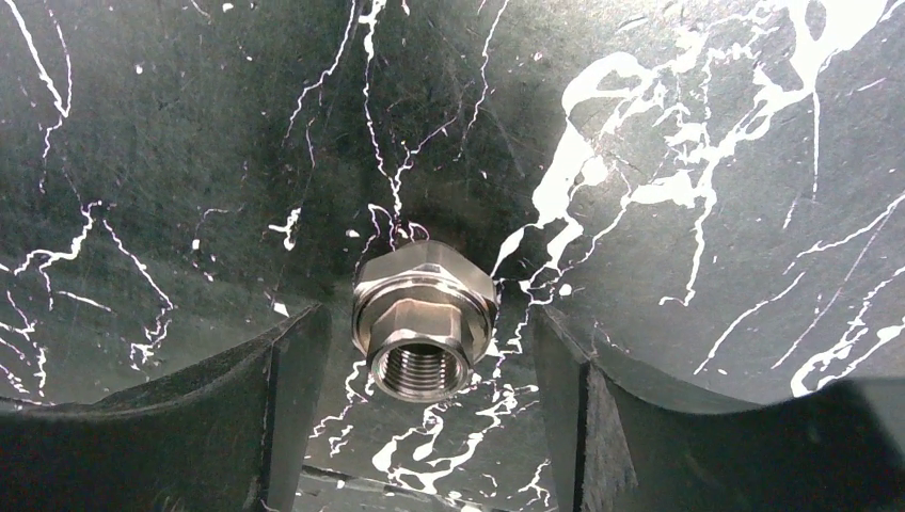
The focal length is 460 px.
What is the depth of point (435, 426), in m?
0.201
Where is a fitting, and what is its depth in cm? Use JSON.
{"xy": [425, 293], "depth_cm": 11.8}
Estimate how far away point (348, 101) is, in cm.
11.8
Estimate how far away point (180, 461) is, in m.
0.066
